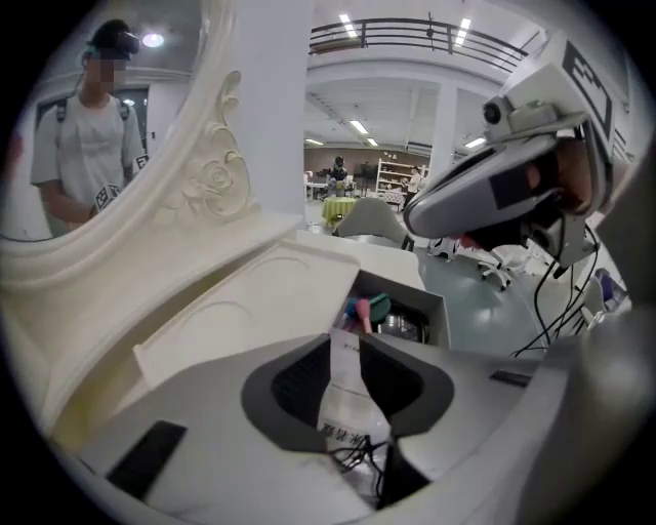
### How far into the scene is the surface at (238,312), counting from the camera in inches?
Its depth is about 5.2 inches.

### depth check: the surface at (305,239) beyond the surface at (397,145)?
No.

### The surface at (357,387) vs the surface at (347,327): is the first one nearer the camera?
Yes.

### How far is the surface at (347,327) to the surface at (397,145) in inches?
Looks like 204.2 inches.

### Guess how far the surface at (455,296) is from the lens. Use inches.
Around 50.9 inches.

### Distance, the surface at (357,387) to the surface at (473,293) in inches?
Around 74.2 inches, point to point.

